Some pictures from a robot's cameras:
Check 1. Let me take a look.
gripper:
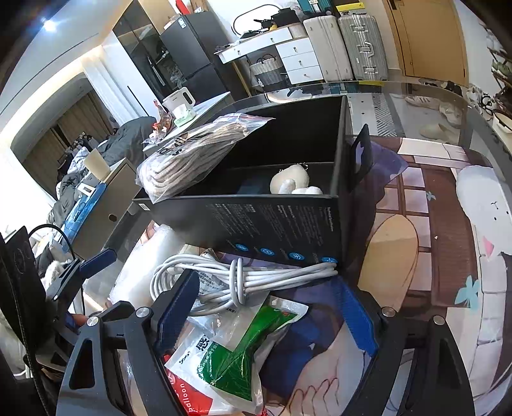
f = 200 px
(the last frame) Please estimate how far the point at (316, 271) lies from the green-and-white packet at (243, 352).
I get 6.2 centimeters.

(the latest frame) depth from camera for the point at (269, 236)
Maybe 11.2 centimeters.

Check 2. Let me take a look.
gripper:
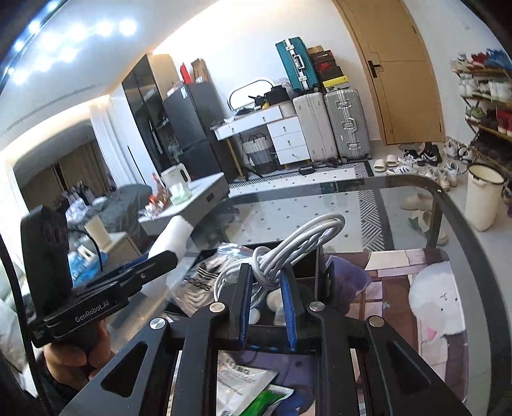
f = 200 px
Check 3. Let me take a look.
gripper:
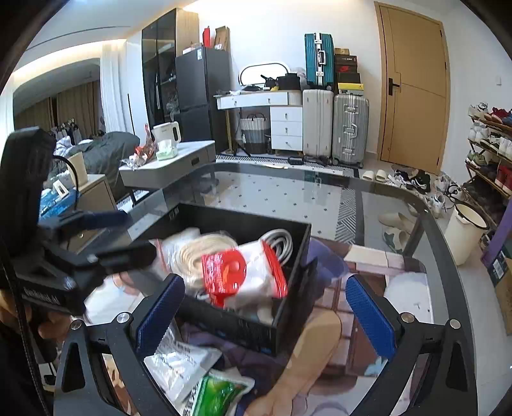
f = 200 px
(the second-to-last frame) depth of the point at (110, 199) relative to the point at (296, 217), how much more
About 131.4 centimeters.

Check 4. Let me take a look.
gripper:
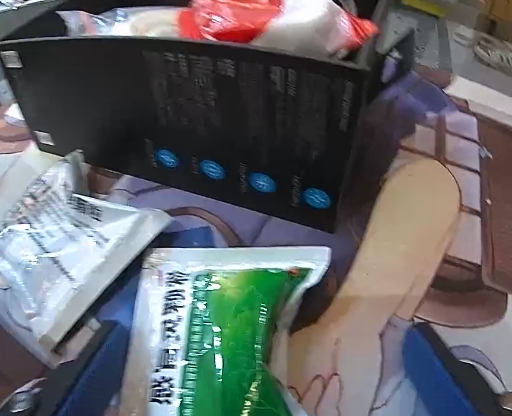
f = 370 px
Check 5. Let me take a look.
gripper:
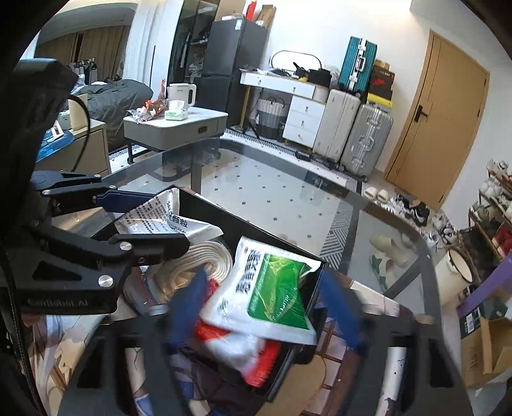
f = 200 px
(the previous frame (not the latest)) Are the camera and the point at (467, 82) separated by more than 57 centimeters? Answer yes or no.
no

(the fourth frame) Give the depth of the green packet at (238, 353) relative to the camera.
Maybe 9.7 centimeters.

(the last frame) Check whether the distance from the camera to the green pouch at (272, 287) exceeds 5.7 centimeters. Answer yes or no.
yes

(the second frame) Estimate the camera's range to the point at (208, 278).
I'd say 20.7 centimeters.

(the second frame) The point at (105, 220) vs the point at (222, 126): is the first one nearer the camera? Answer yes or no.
yes

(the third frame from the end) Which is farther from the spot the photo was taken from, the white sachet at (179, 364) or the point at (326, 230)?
The point at (326, 230) is the farther one.

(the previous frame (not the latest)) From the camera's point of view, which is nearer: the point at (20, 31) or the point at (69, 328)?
The point at (69, 328) is nearer.

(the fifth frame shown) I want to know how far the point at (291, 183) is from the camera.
The point at (291, 183) sits about 43.8 centimeters away.

